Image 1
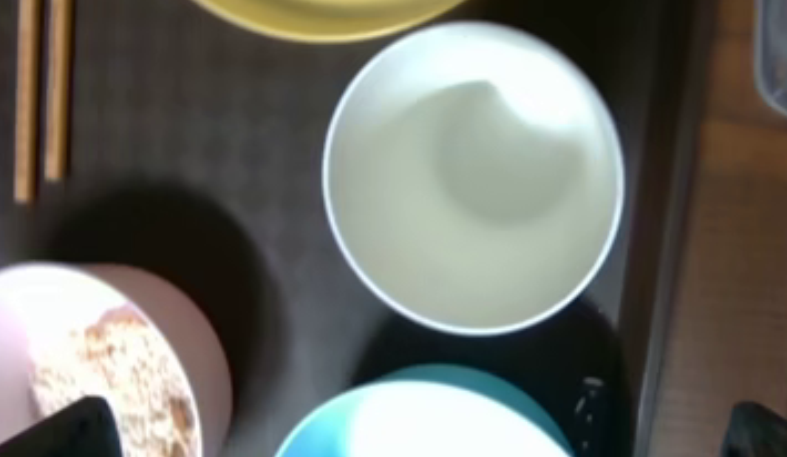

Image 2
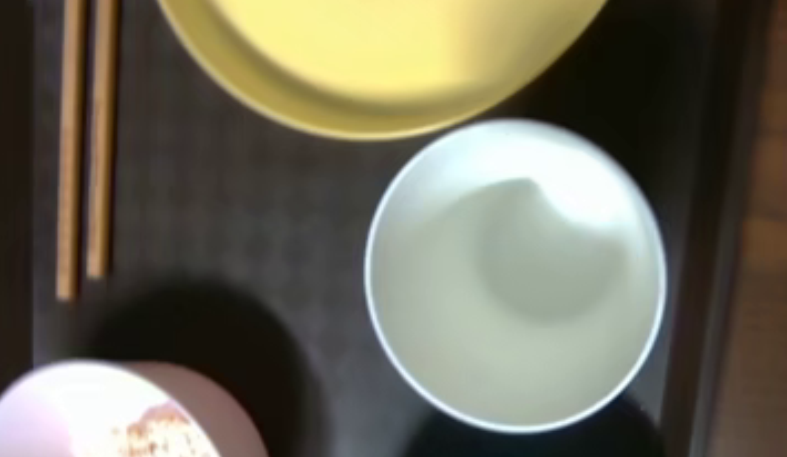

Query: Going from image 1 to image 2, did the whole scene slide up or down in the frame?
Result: Down.
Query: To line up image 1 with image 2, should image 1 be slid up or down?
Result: Down.
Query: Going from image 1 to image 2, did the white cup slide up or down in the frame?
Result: Down.
